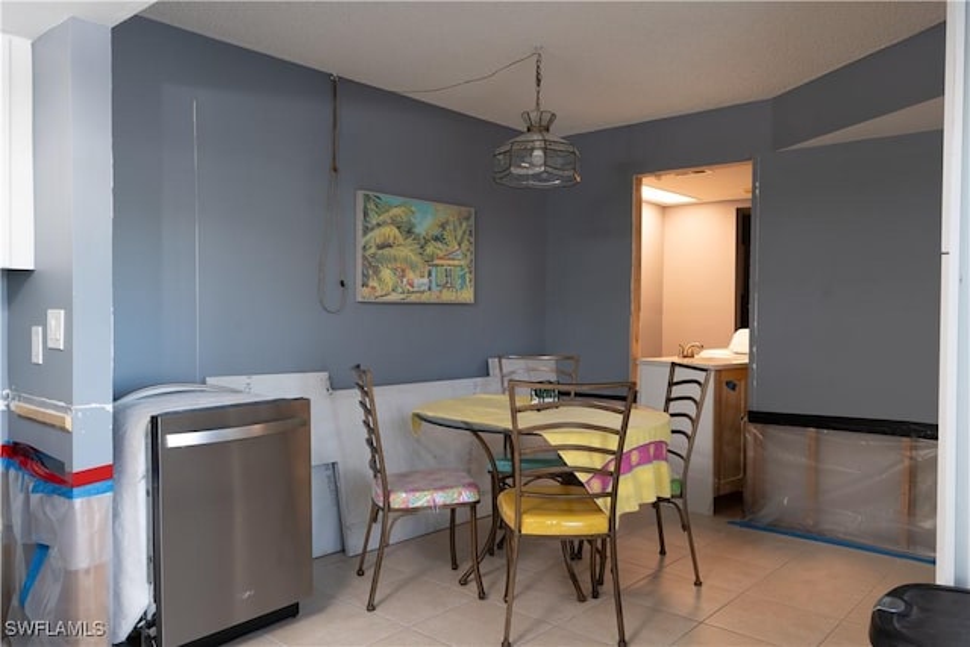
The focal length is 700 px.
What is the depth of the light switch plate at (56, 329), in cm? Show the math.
Edges: (55, 309), (55, 350)
Actual size ~ 13.2 cm
Apparent size = 350 - 309 = 41 px
Depth = focal length * actual size / apparent size = 700 * 13.2 / 41 = 225.4 cm
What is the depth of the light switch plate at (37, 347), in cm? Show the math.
Edges: (36, 325), (36, 364)
Actual size ~ 13.3 cm
Apparent size = 364 - 325 = 39 px
Depth = focal length * actual size / apparent size = 700 * 13.3 / 39 = 238.7 cm
